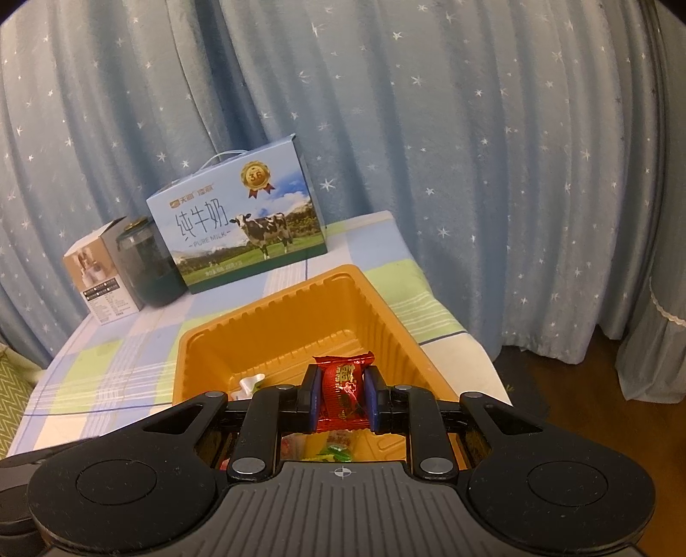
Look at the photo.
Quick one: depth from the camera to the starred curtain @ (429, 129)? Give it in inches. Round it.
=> 25
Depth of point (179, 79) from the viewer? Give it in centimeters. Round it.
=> 48
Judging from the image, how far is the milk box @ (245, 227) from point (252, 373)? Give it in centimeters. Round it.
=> 27
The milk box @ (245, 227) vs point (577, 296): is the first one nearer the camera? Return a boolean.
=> true
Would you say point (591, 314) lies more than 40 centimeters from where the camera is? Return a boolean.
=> true
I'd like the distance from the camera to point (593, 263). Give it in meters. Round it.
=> 0.77
